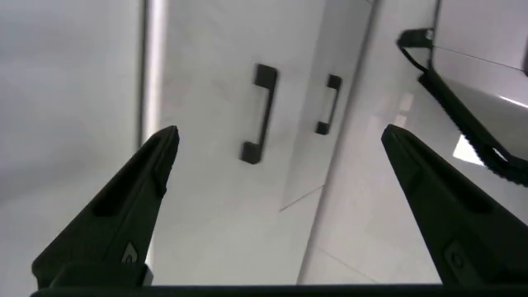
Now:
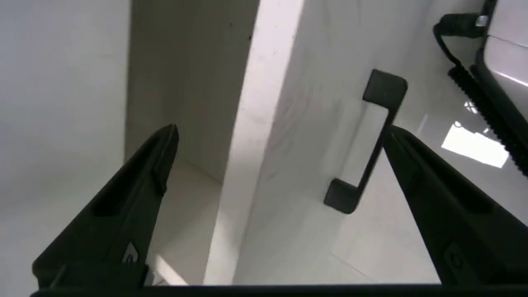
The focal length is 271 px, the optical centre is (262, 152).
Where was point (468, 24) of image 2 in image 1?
[420, 37]
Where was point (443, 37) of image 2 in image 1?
[406, 49]
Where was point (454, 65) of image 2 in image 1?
[422, 73]
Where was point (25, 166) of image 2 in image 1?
[63, 144]
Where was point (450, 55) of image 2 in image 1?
[417, 64]
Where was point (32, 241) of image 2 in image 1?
[65, 201]
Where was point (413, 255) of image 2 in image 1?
[401, 250]
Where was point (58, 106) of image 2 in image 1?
[85, 104]
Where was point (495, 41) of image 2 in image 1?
[440, 50]
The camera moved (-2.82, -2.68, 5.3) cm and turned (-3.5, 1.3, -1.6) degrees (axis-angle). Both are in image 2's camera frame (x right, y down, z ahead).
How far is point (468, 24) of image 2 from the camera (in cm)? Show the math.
Match in image 1: (420, 37)
Lens distortion: small
With the camera's turn undone = (420, 37) rotated by (3.5, -1.3, 1.6) degrees = (420, 23)
Parallax in x = 420 − 468 = -48 px
Pixels from centre = 420 − 262 = 158 px
Depth = (focal length × move right − pixels from centre × move ahead) / parallax = (271 × (-2.82) − 158 × 5.3) / (-48) = (-764.22 − 837.4) / (-48) = -1601.62 / (-48) = 33.4 cm
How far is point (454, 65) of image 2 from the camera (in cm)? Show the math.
Match in image 1: (422, 73)
Lens distortion: small
With the camera's turn undone = (422, 73) rotated by (3.5, -1.3, 1.6) degrees = (419, 60)
Parallax in x = 419 − 454 = -35 px
Pixels from centre = 419 − 262 = 157 px
Depth = (focal length × move right − pixels from centre × move ahead) / parallax = (271 × (-2.82) − 157 × 5.3) / (-35) = (-764.22 − 832.1) / (-35) = -1596.32 / (-35) = 45.6 cm
